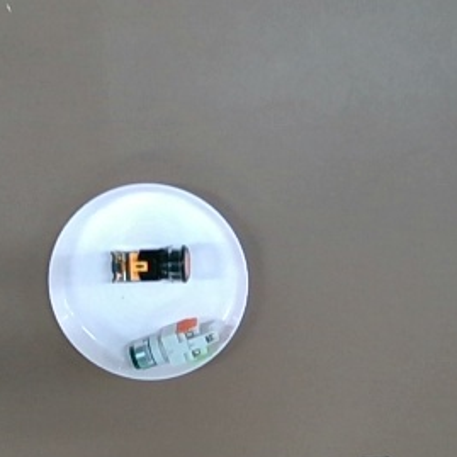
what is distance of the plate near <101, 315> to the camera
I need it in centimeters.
I'd say 62.5 cm.
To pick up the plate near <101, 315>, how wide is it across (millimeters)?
About 183 mm.
